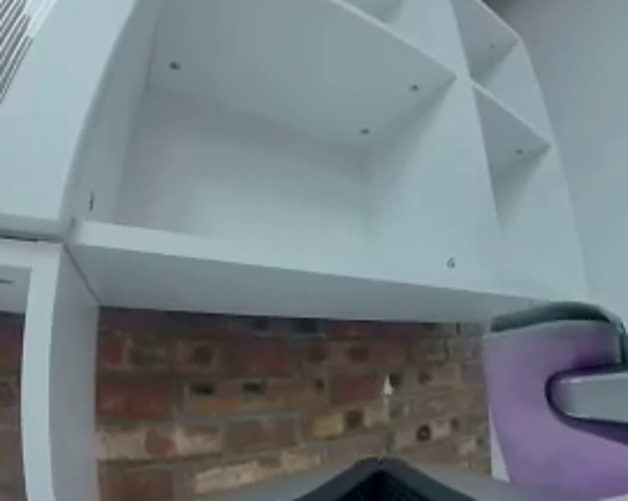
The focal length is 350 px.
- Is the spot at [151, 469] farther from the camera than the spot at [325, 451], or is it the other way around?
= spot at [325, 451]
- What depth would a depth sensor at the camera report for the spot at [272, 179] (centimetres)?
= 55.5
- Range to the spot at [72, 126] (centimetres)?
= 19.2
- Is the spot at [483, 177] more in the foreground than the spot at [626, 439]?
= No
- Report the depth value at the spot at [121, 427]. Give it in centimetres.
= 42.1
